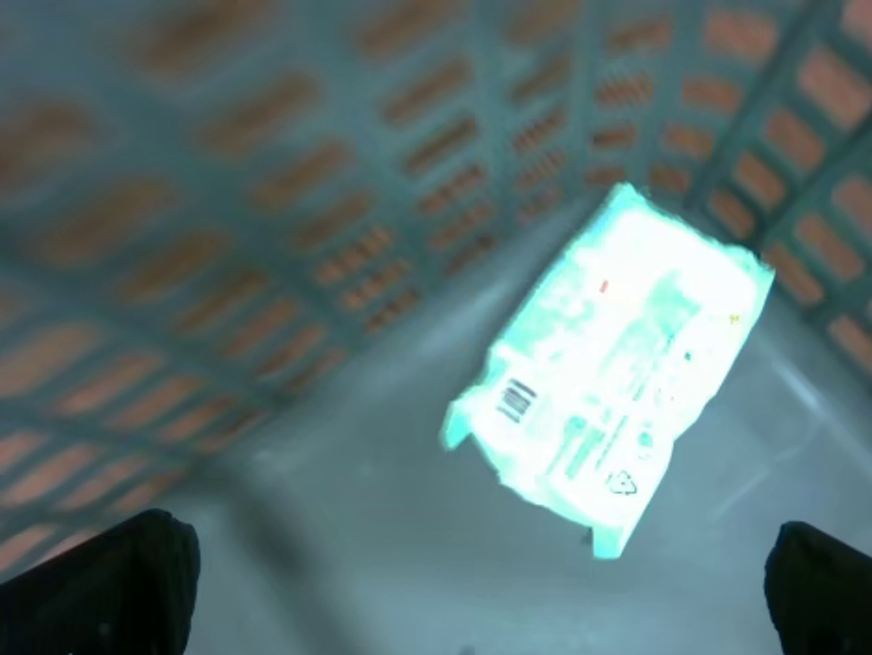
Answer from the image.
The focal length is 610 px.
Q: To pick up the green pack, how wide is it across?
A: 77 mm
Q: Please estimate the real-world length of the green pack, taking its longest visible dimension.
A: 121 mm
